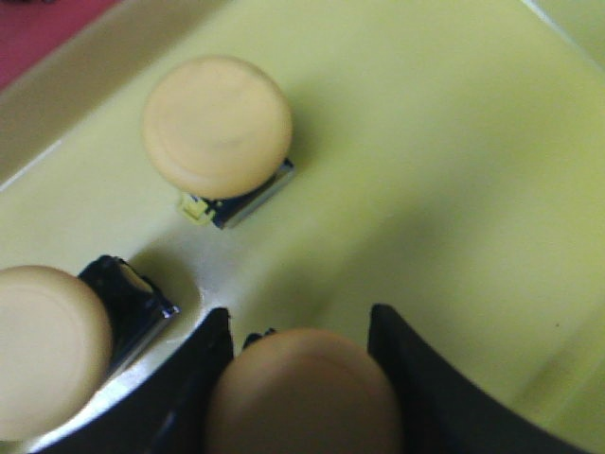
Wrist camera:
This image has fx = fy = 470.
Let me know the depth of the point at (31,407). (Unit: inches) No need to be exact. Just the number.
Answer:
4
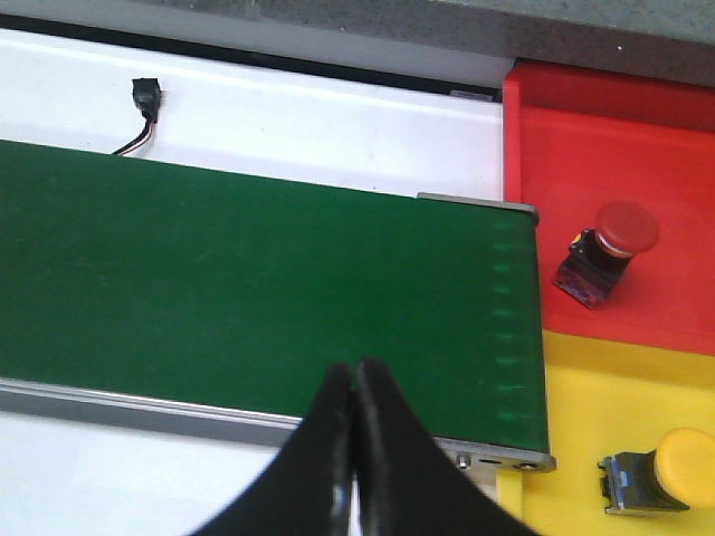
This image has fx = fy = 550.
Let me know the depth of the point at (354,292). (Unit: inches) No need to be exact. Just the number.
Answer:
12
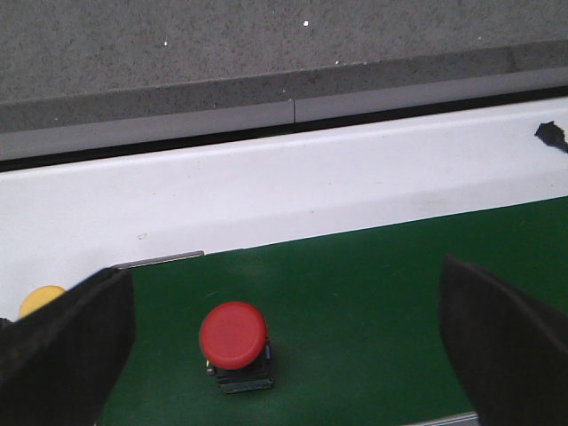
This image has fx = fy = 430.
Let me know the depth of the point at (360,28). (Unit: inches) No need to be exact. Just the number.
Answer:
19
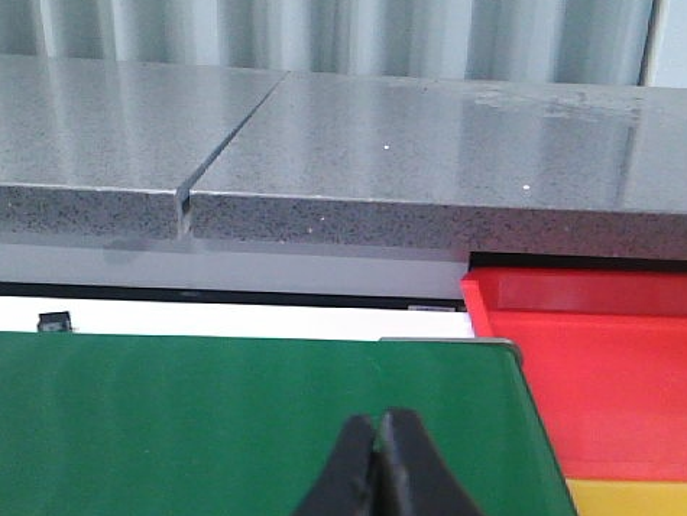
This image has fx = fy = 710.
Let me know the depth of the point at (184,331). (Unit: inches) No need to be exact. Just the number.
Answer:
21
